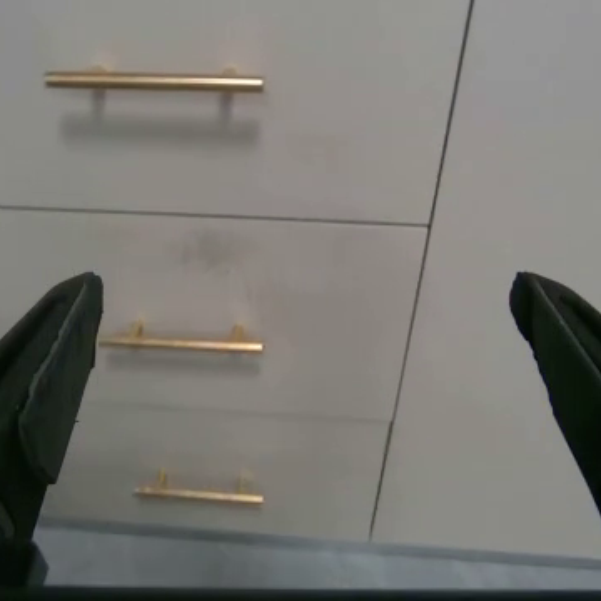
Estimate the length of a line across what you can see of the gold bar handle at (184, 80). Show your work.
Actual size ≈ 15.1 cm
Opposite edges: (44, 77), (262, 82)
Apparent size = √((262 - 44)² + (82 - 77)²) = 218 px
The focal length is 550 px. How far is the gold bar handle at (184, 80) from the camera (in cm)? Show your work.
Depth = focal length × actual size / apparent size = 550 × 15.1 / 218 = 38.1 cm
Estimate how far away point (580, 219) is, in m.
0.436
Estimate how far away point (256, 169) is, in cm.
42.6
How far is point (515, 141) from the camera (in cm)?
40.0
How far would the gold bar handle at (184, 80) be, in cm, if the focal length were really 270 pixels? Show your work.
Depth = focal length × actual size / apparent size = 270 × 15.1 / 218 = 18.7 cm
